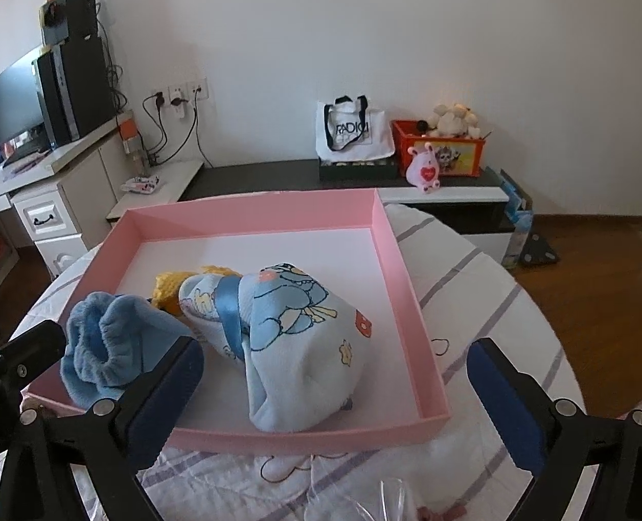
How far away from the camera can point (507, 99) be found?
44.08 inches

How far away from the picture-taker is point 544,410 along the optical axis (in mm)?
61

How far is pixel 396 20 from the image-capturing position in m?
0.936

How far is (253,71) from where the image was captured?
107.3 cm

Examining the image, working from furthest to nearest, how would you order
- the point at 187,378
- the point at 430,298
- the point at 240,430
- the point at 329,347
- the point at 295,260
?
1. the point at 295,260
2. the point at 430,298
3. the point at 240,430
4. the point at 329,347
5. the point at 187,378

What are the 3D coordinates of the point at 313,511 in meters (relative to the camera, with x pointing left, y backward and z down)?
(0.007, -0.145, 0.150)

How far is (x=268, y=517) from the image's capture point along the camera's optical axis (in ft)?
0.464

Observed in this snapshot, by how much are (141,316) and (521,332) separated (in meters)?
0.300

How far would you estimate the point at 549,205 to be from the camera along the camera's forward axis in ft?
4.891

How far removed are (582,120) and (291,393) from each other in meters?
1.884

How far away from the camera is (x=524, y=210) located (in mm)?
1132

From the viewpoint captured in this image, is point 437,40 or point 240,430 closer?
point 240,430

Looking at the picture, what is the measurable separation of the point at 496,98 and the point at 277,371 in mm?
1486

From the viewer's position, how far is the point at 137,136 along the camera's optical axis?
3.747 feet

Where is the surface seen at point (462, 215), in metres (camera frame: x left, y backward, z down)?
(-0.542, -1.123, -0.172)

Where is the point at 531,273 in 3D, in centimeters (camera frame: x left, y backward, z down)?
(-103.3, -130.5, 7.1)

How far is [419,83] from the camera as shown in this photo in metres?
1.108

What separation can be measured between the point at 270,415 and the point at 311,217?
23.5 centimetres

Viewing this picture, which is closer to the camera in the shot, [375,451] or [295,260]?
[375,451]

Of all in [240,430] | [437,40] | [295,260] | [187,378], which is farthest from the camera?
[437,40]

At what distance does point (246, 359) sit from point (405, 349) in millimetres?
121

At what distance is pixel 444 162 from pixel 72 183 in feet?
4.530

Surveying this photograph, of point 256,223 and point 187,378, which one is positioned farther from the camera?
point 256,223
